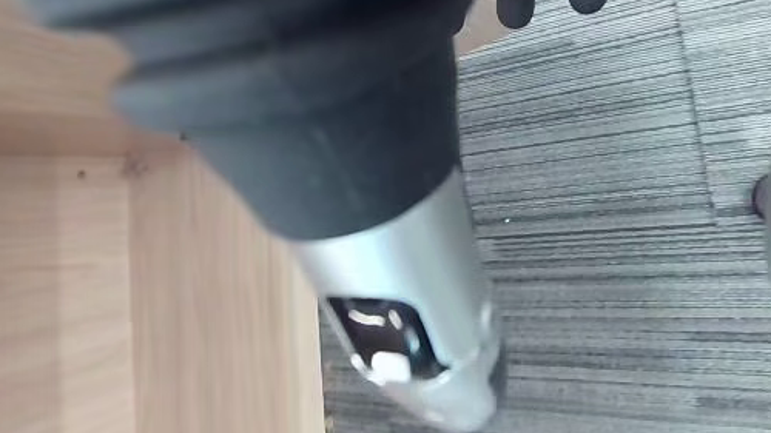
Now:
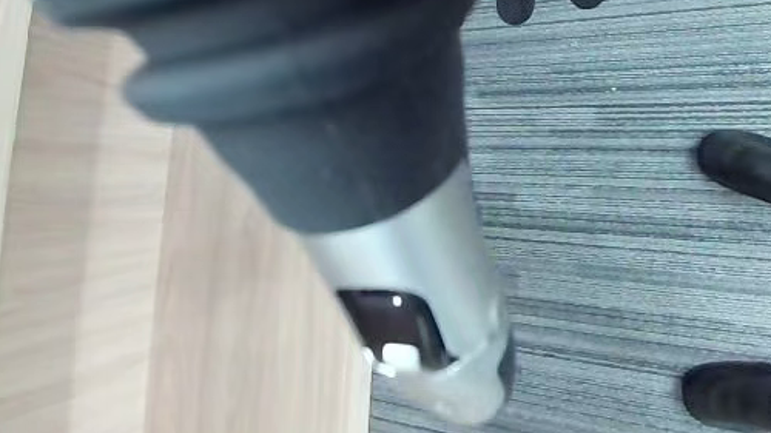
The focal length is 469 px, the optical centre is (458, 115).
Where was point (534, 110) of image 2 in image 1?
hidden
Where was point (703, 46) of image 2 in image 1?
[578, 177]
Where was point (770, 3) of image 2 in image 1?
[630, 133]
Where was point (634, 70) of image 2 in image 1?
[522, 201]
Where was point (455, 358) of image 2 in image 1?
on the gripper
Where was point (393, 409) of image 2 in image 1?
out of view
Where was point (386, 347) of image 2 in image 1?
on the gripper
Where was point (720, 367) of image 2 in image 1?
out of view
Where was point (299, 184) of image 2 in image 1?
on the gripper
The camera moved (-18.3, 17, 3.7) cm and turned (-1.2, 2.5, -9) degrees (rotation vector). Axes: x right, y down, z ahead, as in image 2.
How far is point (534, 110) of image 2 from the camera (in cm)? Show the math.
In image 1: hidden, so can't triangulate
Depth: about 63.6 cm
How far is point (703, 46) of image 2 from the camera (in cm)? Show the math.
In image 1: (578, 177)
Lens distortion: small
Without the rotation = (578, 177) rotated by (1.2, -2.5, 9) degrees = (546, 183)
Shift in x = 546 - 703 = -157 px
Pixels from centre = 546 - 458 = 88 px
Depth = (focal length * move right - pixels from centre * move ahead) / shift = (469 * (-18.3) - 88 * 3.7) / (-157) = (-8582.7 - 325.6) / (-157) = -8908.3 / (-157) = 56.7 cm
